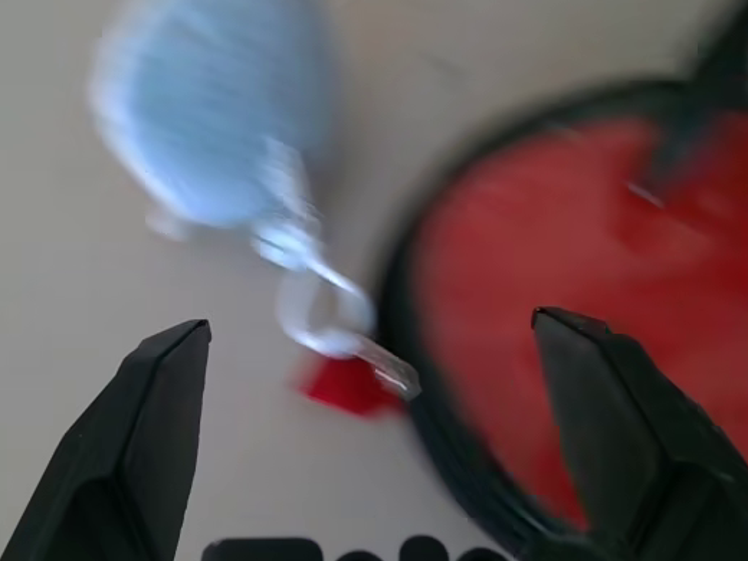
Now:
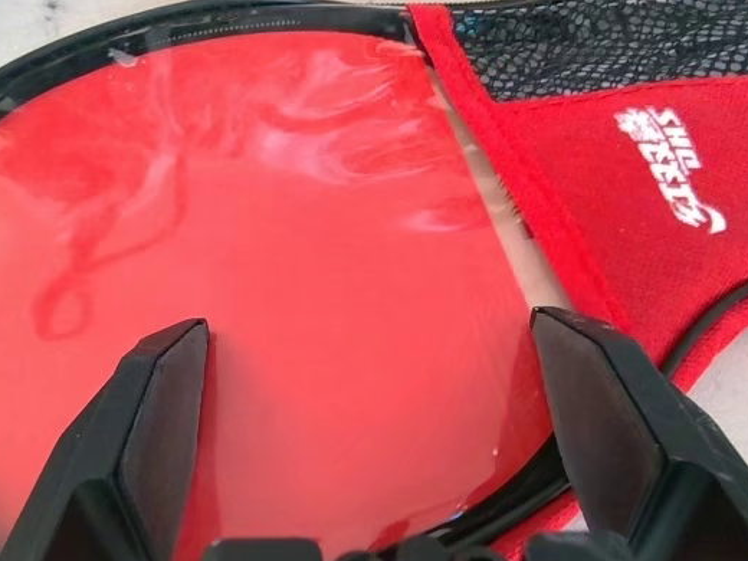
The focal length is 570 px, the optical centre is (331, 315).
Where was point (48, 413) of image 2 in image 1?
[532, 441]
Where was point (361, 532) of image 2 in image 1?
out of view
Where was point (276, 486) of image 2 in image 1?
hidden
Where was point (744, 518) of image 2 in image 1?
on the gripper
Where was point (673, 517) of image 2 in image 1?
on the gripper
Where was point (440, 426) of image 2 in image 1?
out of view
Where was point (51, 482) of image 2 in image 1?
on the gripper
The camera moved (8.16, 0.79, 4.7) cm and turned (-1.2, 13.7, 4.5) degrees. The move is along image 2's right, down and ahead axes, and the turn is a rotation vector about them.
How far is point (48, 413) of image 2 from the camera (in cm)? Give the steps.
Same point in image 1: (532, 441)
Lens distortion: small
Corrected for the turn = (532, 441) rotated by (1.2, -13.7, -4.5) degrees = (396, 412)
Disparity in x = 396 - 48 = 348 px
Pixels from centre = 396 - 331 = 65 px
Depth = (focal length × move right - pixels from centre × move ahead) / disparity = (570 × 8.16 - 65 × 4.7) / 348 = (4651.2 - 305.5) / 348 = 4345.7 / 348 = 12.5 cm
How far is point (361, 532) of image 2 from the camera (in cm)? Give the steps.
Same point in image 1: out of view, so can't triangulate
Depth by eye ≈ 11.2 cm
